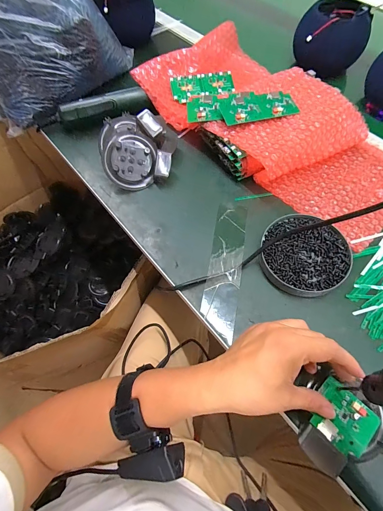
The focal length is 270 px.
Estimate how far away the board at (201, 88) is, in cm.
49.8
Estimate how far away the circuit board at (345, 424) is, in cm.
27.3
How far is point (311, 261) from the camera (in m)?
0.351
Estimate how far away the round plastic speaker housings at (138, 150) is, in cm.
43.4
